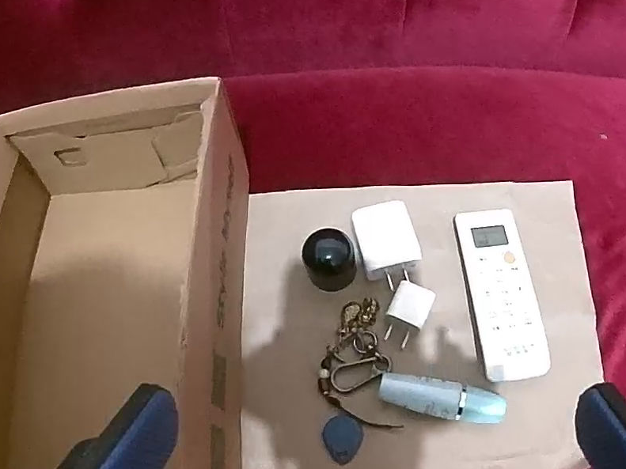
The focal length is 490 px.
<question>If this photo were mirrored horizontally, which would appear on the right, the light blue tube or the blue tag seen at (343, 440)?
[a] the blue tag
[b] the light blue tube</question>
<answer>[a] the blue tag</answer>
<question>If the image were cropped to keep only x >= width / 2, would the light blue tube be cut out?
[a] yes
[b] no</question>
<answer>[b] no</answer>
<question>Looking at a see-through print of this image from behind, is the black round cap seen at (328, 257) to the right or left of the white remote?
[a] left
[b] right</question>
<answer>[b] right</answer>
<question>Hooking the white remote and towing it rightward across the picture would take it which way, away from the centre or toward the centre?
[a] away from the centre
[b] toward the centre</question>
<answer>[a] away from the centre</answer>
